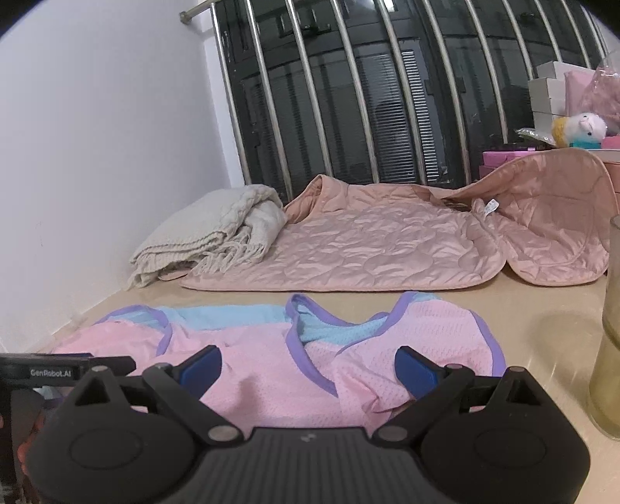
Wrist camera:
Depth difference? the spot at pixel (195,217) vs. the spot at pixel (352,290). Measure in inches. Number only.
9.2
Is the spot at pixel (376,399) less than 13 inches out from the lens? Return a boolean.
True
Camera distance of the spot at pixel (362,353) in inches? Number only.
6.7
Does the spot at pixel (514,138) fall at a range of less than 40 inches from the camera? Return a boolean.
True
Please determine how far apart the spot at pixel (362,353) and the spot at pixel (195,217) are. Measure in inches. Number only.
19.4
closer one? the spot at pixel (175,106) / the spot at pixel (419,387)
spot at pixel (419,387)
Measure how far the spot at pixel (514,138) and the spot at pixel (419,387) are from each other. Measure in inches. Number only.
32.3
